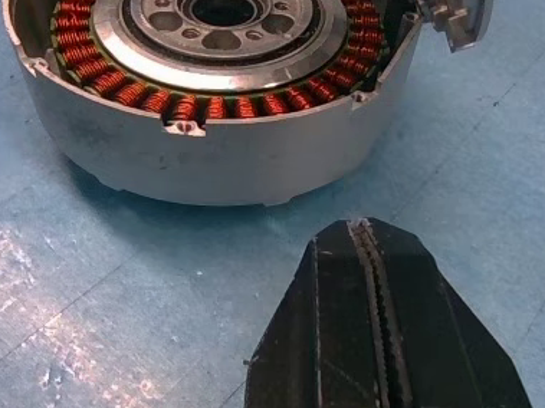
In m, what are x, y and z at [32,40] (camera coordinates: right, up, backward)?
(-0.056, 0.038, -0.131)

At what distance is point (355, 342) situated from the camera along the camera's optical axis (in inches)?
2.61

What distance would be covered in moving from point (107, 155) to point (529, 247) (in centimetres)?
9.7

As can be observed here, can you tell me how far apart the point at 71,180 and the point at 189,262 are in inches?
1.47

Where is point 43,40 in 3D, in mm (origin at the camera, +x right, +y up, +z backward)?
(-55, 39, -136)

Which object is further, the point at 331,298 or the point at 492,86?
the point at 492,86

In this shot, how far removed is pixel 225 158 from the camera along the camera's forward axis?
0.112 metres

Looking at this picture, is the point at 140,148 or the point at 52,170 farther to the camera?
the point at 52,170

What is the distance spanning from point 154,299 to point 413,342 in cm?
6.7

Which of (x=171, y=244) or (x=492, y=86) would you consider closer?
(x=171, y=244)

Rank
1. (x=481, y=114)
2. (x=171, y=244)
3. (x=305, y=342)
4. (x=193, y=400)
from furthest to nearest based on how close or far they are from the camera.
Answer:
(x=481, y=114) > (x=171, y=244) > (x=193, y=400) > (x=305, y=342)

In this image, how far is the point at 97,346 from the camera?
0.113 m

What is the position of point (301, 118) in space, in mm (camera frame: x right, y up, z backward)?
(6, 16, -109)

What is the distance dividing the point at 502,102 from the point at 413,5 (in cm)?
4.6

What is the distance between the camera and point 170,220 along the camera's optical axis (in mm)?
132

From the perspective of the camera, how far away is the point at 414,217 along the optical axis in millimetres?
136

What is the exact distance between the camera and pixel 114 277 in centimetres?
12.2

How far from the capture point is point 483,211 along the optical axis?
137 millimetres

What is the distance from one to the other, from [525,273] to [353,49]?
2.57 inches

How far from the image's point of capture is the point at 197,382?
109 mm

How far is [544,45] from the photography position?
0.591 ft

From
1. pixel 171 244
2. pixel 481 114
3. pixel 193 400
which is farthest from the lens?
pixel 481 114

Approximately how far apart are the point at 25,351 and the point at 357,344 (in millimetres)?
74
